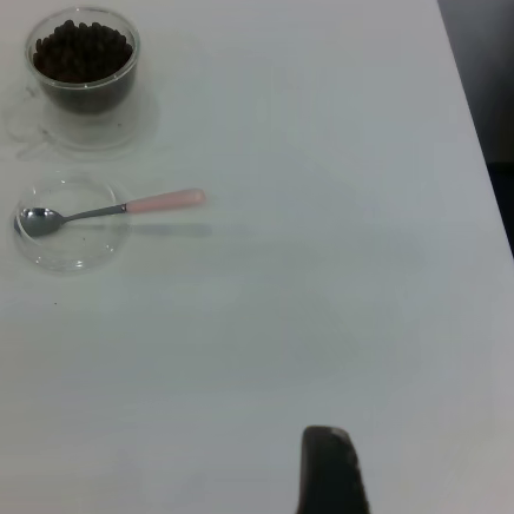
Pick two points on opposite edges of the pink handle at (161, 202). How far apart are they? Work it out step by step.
True size ≈ 6.2 cm
Edge pixels: (126, 208), (204, 195)
Apparent size = sqrt((204 - 126)^2 + (208 - 195)^2) = 79 px
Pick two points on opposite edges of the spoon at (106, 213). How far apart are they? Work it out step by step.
True size ≈ 13.8 cm
Edge pixels: (21, 224), (203, 201)
Apparent size = sqrt((203 - 21)^2 + (224 - 201)^2) = 183 px
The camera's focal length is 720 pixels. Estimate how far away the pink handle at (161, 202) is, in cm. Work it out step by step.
Distance from the camera = focal length * true size / apparent size = 720 * 6.2 / 79 = 56.5 cm
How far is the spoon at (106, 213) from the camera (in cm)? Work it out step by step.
Distance from the camera = focal length * true size / apparent size = 720 * 13.8 / 183 = 54.3 cm
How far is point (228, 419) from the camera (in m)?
0.469
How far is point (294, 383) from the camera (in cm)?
48.1
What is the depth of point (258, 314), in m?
0.506
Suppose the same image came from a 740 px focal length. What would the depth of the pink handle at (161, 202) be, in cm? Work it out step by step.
Distance from the camera = focal length * true size / apparent size = 740 * 6.2 / 79 = 58.1 cm
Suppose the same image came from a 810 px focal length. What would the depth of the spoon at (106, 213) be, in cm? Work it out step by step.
Distance from the camera = focal length * true size / apparent size = 810 * 13.8 / 183 = 61.1 cm
